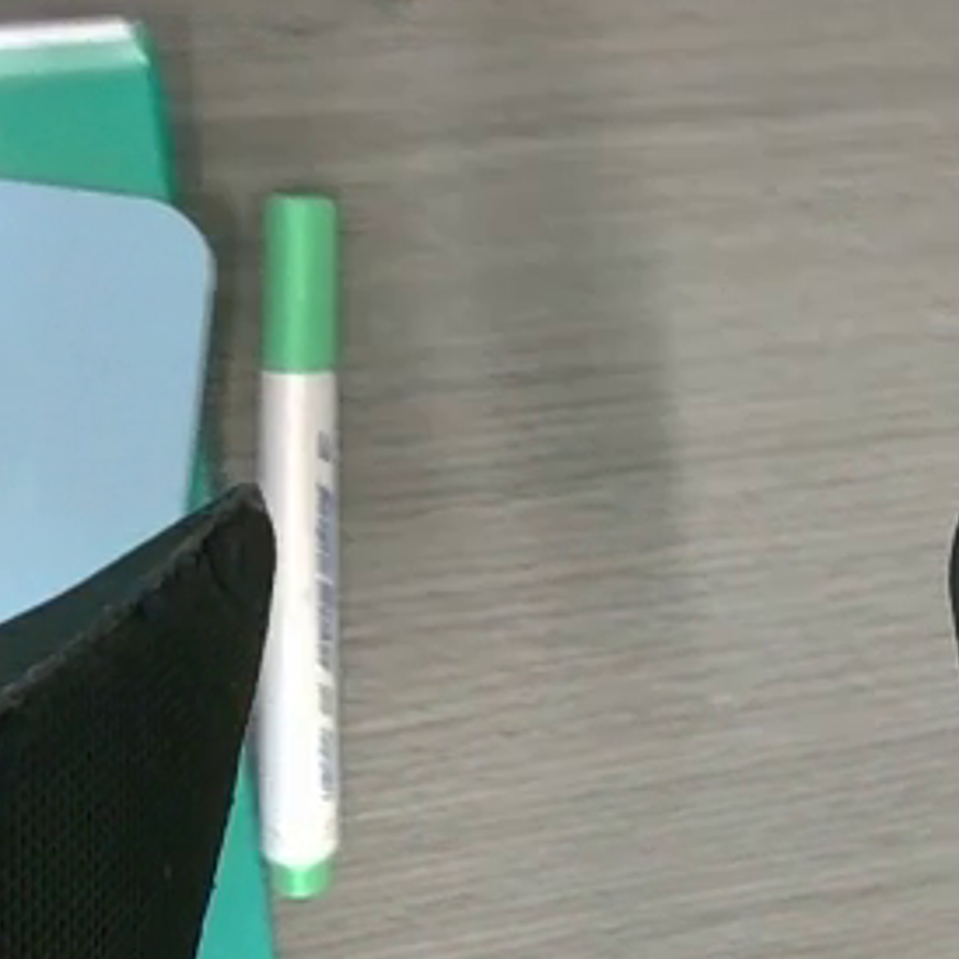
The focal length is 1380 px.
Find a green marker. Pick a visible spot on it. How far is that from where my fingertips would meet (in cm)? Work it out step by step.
Where the fingertips would meet: at (623, 522), depth ≈ 14.9 cm
Green marker: at (295, 705), depth ≈ 23.8 cm
Ahead = object depth - fingertip depth = 23.8 - 14.9 = 8.9 cm
Right of the fingertips ≈ -5.9 cm
Down from the fingertips ≈ 4.3 cm
Total distance = √(ahead² + right² + down²) = √(8.9² + (-5.9)² + 4.3²) = 11.5 cm
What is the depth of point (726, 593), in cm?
26.1
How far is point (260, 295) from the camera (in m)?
0.240
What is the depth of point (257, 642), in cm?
14.3
